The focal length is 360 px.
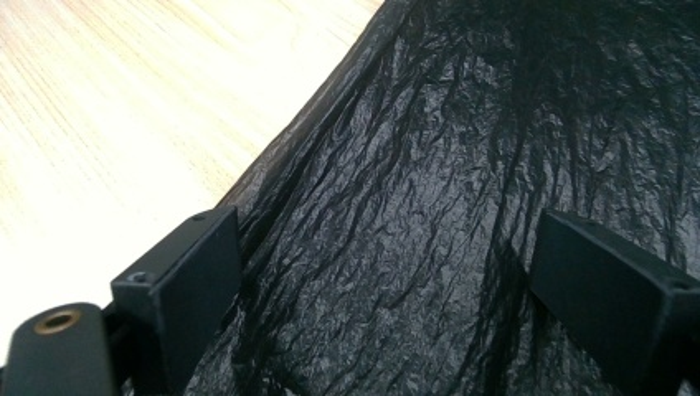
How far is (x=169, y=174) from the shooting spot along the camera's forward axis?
11.8 centimetres

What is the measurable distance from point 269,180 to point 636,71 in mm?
148

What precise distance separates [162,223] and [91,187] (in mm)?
29

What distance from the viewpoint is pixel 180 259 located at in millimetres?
65

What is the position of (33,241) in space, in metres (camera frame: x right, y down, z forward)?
(-0.095, 0.013, 0.107)

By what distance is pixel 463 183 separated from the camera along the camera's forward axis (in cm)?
11.9

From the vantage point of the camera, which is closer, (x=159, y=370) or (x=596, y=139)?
(x=159, y=370)

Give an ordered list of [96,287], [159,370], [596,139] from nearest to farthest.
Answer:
[159,370] → [96,287] → [596,139]

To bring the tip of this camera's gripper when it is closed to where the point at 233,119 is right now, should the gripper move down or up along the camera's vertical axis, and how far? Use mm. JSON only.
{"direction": "up", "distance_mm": 35}

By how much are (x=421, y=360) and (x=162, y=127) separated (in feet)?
0.377

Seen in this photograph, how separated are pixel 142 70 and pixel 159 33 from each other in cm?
2.2

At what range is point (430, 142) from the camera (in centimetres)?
12.5

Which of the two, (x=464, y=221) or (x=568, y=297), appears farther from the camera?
(x=464, y=221)

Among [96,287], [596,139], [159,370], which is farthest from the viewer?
[596,139]

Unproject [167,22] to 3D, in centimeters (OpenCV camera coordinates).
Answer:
(-8.0, -7.7, 15.6)

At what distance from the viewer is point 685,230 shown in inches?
4.34

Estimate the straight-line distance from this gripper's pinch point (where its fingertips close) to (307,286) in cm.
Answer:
2.9

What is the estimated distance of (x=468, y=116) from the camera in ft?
0.428

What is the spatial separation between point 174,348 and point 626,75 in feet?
0.578

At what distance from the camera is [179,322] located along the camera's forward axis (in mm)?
63

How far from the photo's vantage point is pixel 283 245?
0.358 ft

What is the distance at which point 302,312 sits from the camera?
101 millimetres

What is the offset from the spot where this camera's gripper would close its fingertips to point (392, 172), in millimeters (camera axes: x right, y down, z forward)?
(5, -15, 8)

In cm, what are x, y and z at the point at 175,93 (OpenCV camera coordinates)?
(-6.6, -4.0, 13.6)

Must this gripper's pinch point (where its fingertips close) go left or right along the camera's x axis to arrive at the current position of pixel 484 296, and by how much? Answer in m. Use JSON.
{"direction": "right", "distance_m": 0.030}

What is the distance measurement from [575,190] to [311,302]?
92 mm
